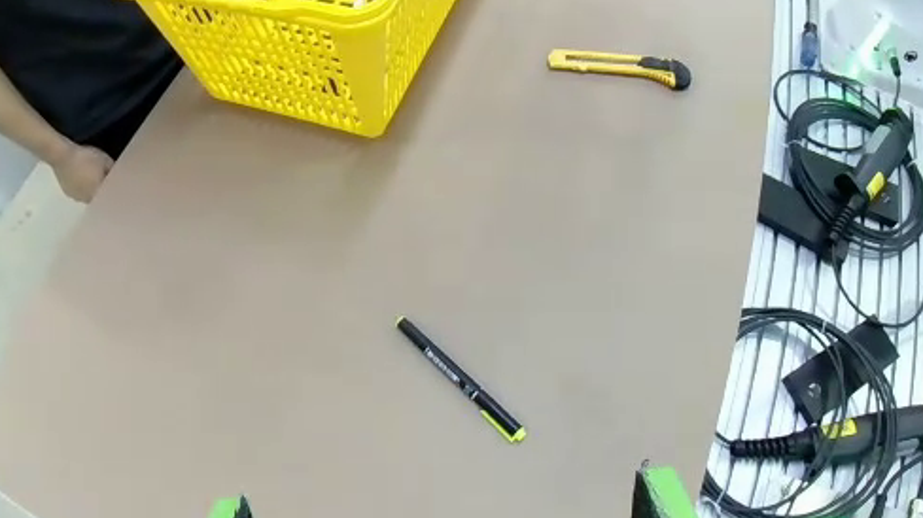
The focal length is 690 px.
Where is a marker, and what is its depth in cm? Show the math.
Position in the image: (509, 428)
Endpoints: (397, 322), (522, 440)
Size in pixels = sqrt((522 - 397)^2 + (440 - 322)^2) = 172 px
Physical size: about 13.3 cm
Depth = focal length * physical size / size in pixels = 690 * 13.3 / 172 = 53.4 cm
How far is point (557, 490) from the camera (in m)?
0.48
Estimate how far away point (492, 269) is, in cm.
55.8
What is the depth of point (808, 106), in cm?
77.4
